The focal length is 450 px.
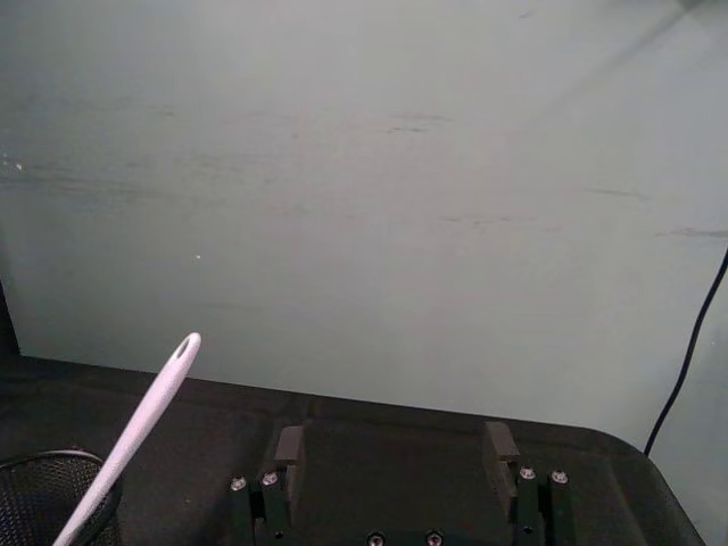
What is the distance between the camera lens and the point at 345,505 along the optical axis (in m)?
0.35

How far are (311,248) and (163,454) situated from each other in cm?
42.5

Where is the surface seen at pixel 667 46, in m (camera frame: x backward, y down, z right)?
(-0.582, -0.299, 0.398)

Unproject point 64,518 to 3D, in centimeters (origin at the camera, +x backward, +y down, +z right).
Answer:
(-25.4, 14.0, -17.1)

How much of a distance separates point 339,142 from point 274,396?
0.40 m

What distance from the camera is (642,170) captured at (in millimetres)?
636

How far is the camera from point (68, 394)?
0.46 meters

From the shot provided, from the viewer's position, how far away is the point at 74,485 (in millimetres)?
255

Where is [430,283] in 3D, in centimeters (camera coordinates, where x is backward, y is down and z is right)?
(-74.1, 1.6, 11.1)

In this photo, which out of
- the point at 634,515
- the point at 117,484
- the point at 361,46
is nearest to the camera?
the point at 117,484

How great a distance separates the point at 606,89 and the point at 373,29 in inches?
13.11

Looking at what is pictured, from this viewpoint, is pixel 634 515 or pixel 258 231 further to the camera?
pixel 258 231

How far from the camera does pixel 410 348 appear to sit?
0.79 m

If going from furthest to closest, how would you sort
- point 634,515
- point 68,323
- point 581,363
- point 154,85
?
point 68,323 → point 581,363 → point 154,85 → point 634,515

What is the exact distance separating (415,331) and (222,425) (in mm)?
421

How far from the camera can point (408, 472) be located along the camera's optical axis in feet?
1.25

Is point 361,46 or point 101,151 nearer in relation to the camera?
point 361,46

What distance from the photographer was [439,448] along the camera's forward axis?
40.8 centimetres

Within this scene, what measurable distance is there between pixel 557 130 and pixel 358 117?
0.29 meters

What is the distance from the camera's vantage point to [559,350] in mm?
748

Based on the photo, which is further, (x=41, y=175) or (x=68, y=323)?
(x=68, y=323)

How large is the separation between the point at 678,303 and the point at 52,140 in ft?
3.47

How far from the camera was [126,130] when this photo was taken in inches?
28.79
